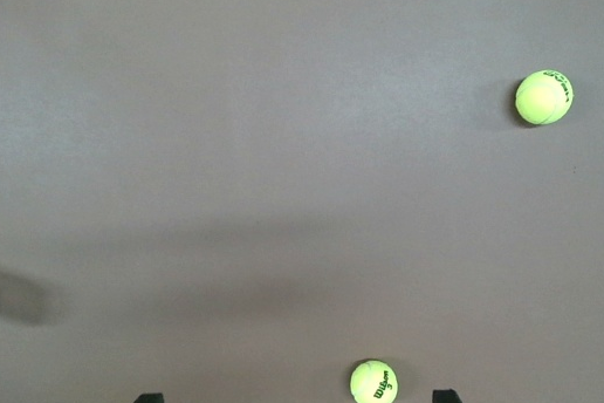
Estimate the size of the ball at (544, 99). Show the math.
Actual span ≈ 6.4 cm
Opposite edges: (544, 70), (544, 123)
Span in pixels = 123 − 70 = 53 px
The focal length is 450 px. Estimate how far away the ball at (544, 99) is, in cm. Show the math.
Depth = focal length × actual span / span in pixels = 450 × 6.4 / 53 = 54.3 cm
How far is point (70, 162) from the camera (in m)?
0.642
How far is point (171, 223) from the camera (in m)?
0.656
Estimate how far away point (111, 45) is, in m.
0.612
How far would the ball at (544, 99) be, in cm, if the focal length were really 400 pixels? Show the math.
Depth = focal length × actual span / span in pixels = 400 × 6.4 / 53 = 48.3 cm
